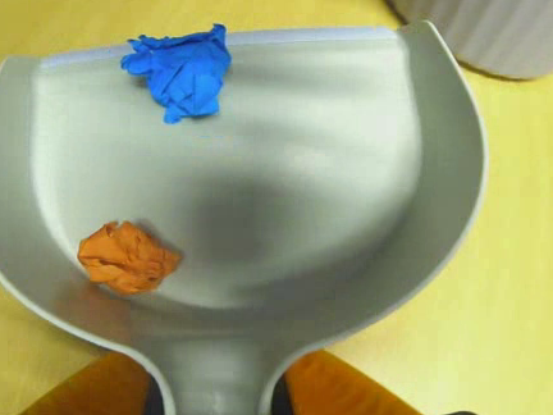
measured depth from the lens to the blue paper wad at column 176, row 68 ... 0.149m
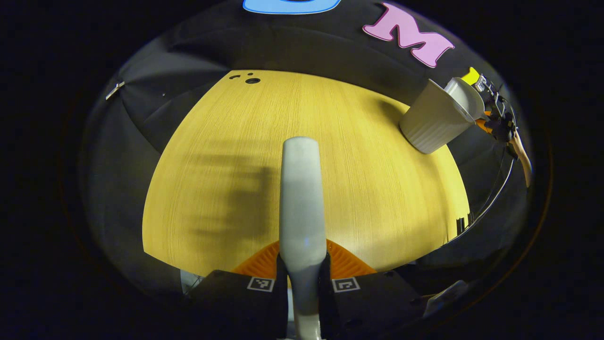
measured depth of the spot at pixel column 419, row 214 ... 0.312m
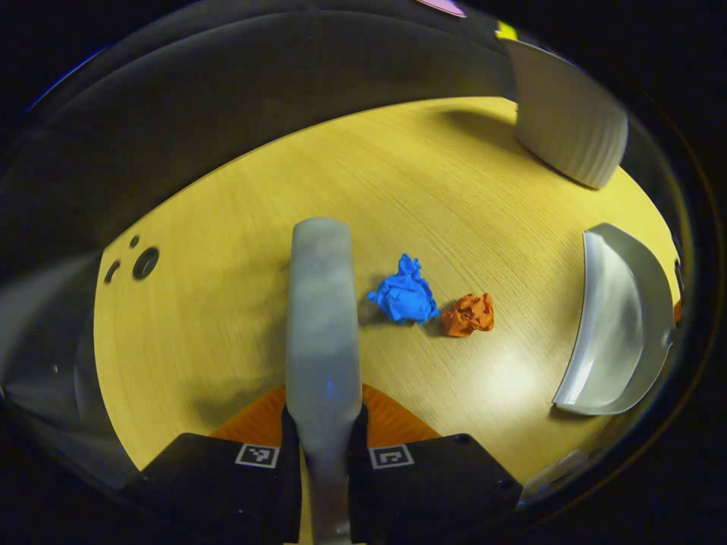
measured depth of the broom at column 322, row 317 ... 0.119m
